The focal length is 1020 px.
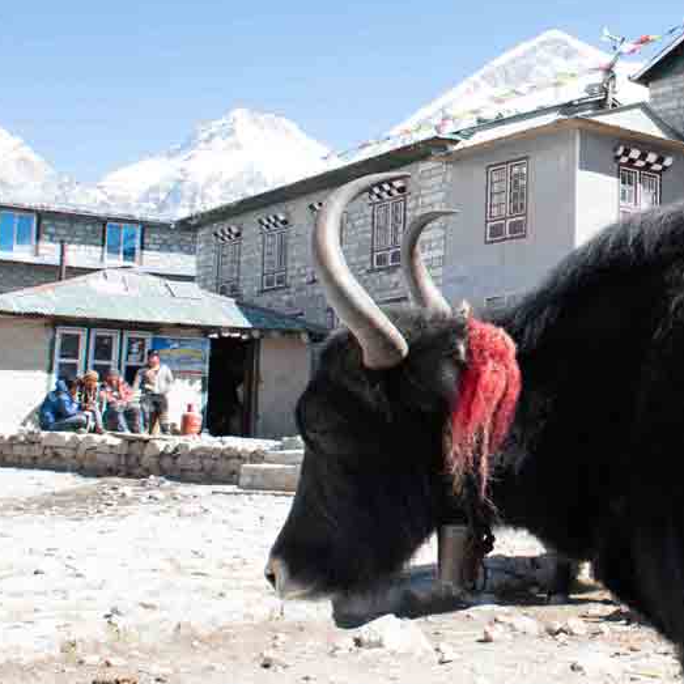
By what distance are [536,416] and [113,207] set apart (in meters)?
38.0

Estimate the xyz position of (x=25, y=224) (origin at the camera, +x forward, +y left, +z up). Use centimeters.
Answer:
(3668, 1100, 415)

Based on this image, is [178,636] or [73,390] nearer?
[178,636]

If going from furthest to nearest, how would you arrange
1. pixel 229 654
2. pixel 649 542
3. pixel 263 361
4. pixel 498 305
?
pixel 263 361 → pixel 229 654 → pixel 498 305 → pixel 649 542

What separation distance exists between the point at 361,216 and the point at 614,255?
20.8 meters

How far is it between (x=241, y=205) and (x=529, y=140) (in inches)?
381

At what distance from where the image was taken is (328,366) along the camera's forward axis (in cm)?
267

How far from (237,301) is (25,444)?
30.2 feet

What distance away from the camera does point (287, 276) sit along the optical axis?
24.7 metres

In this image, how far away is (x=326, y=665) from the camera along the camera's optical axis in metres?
4.85

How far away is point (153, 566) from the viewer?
763 cm

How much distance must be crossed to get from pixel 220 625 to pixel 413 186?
16.8 m

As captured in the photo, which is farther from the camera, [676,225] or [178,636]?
[178,636]

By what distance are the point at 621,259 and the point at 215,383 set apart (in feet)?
78.0

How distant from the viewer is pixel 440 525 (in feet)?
8.84

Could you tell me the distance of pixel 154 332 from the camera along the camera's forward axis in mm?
22542

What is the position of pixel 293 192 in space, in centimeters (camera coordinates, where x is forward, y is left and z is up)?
(2487, 115, 363)

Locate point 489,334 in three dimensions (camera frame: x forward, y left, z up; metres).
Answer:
(2.39, -0.35, 0.02)

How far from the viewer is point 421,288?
8.71ft

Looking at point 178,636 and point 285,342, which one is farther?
point 285,342

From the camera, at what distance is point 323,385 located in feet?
8.77

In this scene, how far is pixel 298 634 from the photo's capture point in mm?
5543

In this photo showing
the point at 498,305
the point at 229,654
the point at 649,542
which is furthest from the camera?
the point at 229,654
